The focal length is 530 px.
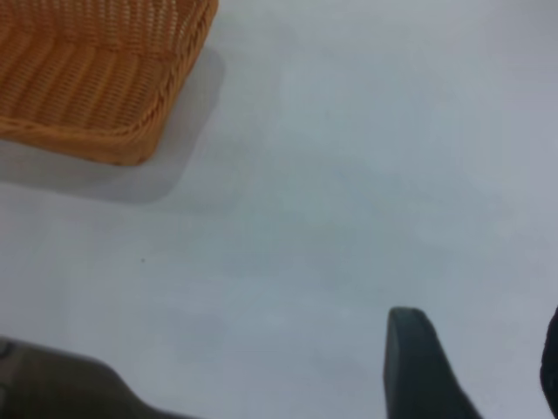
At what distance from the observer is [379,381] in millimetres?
412

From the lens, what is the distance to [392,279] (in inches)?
17.83

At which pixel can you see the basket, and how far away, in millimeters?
(105, 78), 532 millimeters

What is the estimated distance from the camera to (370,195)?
0.49m

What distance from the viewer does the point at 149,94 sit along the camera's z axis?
1.724 ft

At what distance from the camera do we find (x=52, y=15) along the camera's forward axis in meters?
0.54

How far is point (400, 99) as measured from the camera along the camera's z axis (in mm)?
550

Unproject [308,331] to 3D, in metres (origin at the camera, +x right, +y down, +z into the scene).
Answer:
(0.027, 0.095, 0.427)

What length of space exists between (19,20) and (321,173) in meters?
0.35

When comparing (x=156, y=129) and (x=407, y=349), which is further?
(x=156, y=129)

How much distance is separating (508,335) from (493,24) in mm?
365

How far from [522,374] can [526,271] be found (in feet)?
0.30

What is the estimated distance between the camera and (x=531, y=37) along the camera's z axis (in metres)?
0.60

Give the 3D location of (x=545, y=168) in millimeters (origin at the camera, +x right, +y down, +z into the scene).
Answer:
(262, -44, 518)

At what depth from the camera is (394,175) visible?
0.50m

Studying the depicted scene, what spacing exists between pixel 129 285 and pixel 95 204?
3.31 inches

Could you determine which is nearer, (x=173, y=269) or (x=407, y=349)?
(x=407, y=349)

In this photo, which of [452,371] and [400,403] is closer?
[400,403]
